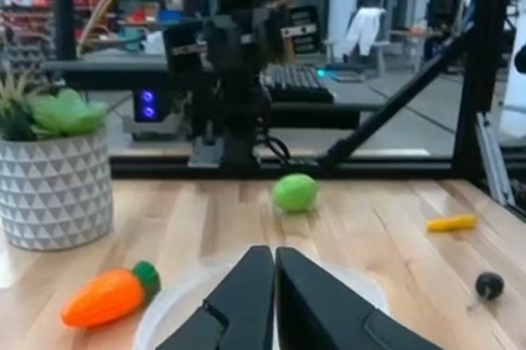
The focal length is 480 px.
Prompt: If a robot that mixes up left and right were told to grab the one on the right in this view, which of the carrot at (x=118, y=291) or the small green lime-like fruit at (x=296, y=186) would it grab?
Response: the carrot

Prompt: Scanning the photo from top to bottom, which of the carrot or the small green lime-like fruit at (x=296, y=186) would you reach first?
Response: the small green lime-like fruit

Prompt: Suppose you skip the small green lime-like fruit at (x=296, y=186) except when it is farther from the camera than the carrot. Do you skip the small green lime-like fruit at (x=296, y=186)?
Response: no

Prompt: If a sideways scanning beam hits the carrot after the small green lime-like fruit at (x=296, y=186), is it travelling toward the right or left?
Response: left

